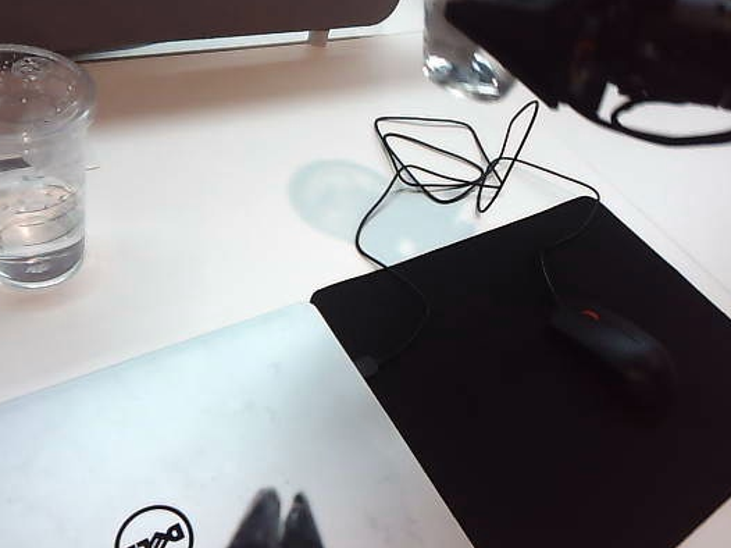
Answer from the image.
Q1. The laptop - right of the hand or not? Return a boolean.
A1. False

Q2. Could you tell me how far to the left or right the cup at (7, 109) is from the fingers? Answer in centimeters.
A2. Seen from the wrist camera, the cup at (7, 109) is offset from the fingertips by 18.4 cm to the left.

Q3. Please estimate how far the laptop lies ahead of the gripper tips along its pointing axis. Answer in centimeters.
A3. The approach depth from the fingertips to the laptop is about 18.6 cm.

Q4. How much farther forward along the gripper's pointing direction is the cup at (7, 109) than the fingertips? Answer in centimeters.
A4. In the gripper's forward direction, the gap from the tips to the cup at (7, 109) measures 28.8 cm.

